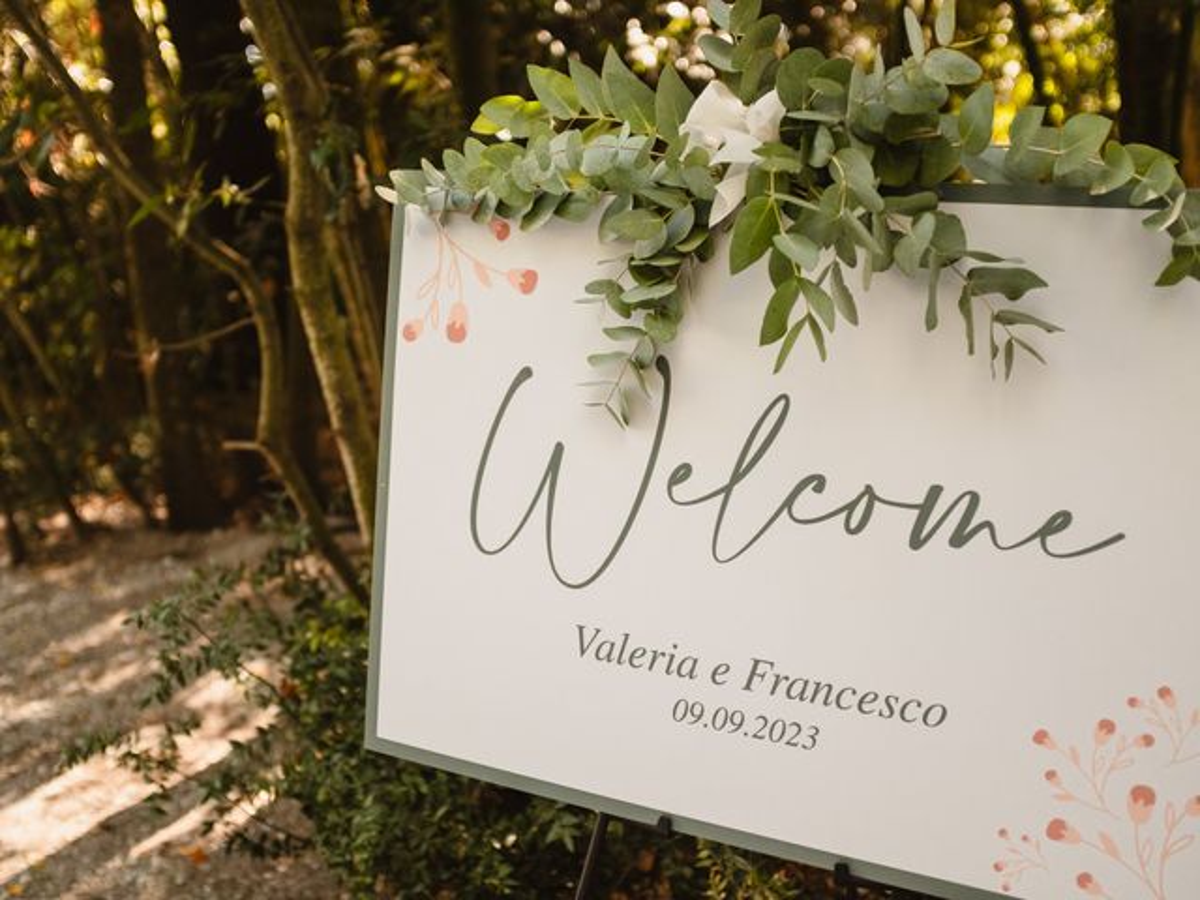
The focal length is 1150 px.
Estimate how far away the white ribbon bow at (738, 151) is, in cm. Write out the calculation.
Endpoints: (781, 101), (709, 227)
Real size ≈ 13.8 cm
Size in the image = √((781 − 709)² + (227 − 101)²) = 145 px
Depth = focal length × real size ÷ size in the image = 1150 × 13.8 ÷ 145 = 109.4 cm
